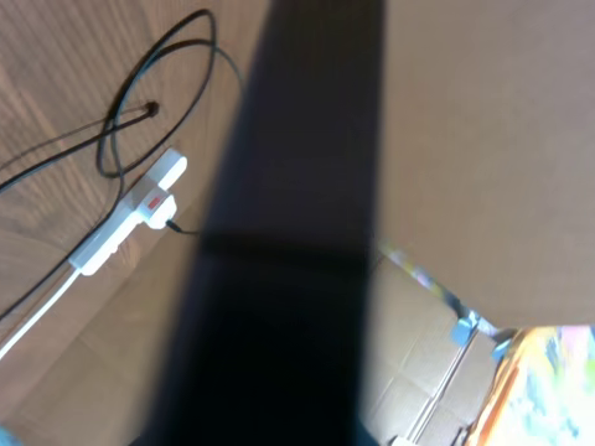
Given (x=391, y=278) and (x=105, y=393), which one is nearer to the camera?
(x=105, y=393)

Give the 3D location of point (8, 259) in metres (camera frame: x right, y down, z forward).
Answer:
(-0.275, 0.035, 0.357)

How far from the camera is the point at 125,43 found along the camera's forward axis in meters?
0.30

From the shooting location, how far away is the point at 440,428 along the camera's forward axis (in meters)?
1.00

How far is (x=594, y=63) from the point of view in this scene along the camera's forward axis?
1.422 feet

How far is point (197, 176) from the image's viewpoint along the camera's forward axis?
80.6 centimetres

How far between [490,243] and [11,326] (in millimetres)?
781

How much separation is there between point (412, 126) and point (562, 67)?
224 millimetres

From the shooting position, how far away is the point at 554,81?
469 mm

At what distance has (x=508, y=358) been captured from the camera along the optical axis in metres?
1.08

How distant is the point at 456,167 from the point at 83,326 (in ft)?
2.56

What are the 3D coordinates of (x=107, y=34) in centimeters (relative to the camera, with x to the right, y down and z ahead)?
(-13.7, -13.6, 27.6)

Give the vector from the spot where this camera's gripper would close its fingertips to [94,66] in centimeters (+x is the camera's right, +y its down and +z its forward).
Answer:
(-14.1, -15.1, 19.2)

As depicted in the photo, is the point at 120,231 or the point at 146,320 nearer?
the point at 120,231

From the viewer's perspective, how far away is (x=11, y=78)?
0.738ft

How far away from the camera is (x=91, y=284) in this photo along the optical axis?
654mm

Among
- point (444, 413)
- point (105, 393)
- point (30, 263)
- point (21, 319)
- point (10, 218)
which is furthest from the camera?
point (444, 413)

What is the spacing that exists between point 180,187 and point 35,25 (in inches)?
20.85

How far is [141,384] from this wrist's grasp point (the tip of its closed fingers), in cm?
87.9

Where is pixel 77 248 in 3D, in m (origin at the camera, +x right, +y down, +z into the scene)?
(-0.281, 0.032, 0.490)

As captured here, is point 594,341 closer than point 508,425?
No

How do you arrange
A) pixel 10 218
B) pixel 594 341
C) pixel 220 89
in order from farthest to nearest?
pixel 594 341, pixel 220 89, pixel 10 218

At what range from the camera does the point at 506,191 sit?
649 mm

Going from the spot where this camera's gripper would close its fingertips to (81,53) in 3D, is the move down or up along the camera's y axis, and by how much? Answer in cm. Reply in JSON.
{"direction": "up", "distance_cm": 15.2}

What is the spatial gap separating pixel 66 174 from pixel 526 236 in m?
0.69

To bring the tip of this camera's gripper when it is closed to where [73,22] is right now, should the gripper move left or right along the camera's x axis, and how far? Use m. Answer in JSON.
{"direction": "left", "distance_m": 0.131}

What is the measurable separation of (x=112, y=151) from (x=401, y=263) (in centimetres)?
82.9
